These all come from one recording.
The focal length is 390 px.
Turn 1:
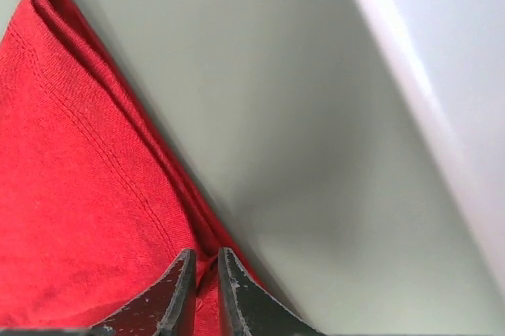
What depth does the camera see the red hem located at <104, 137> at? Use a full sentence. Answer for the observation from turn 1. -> From where the picture was taken, the red hem located at <104, 137> is about 6.4 in away.
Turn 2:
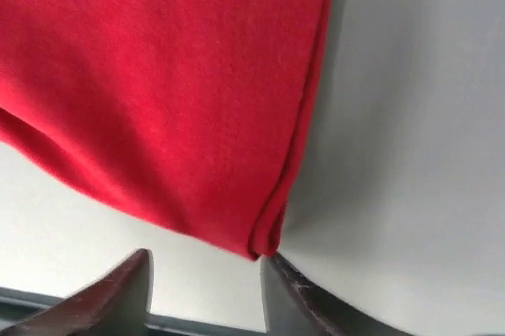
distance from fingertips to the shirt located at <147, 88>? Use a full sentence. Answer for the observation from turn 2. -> Distance from the claw tips to the shirt located at <147, 88> is estimated at 2.5 in.
